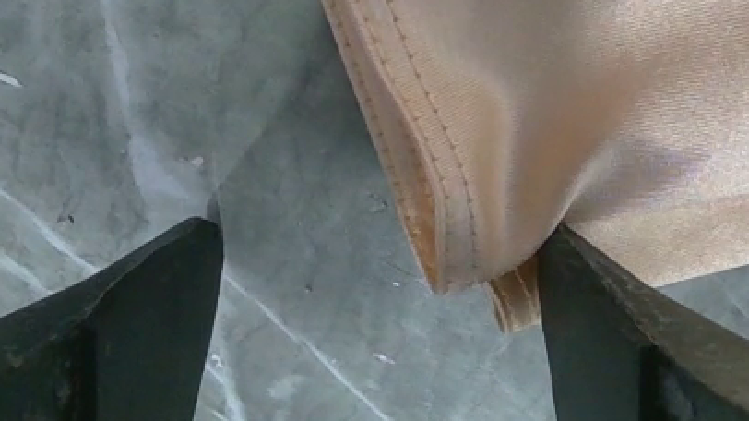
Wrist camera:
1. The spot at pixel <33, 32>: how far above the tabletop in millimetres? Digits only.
0
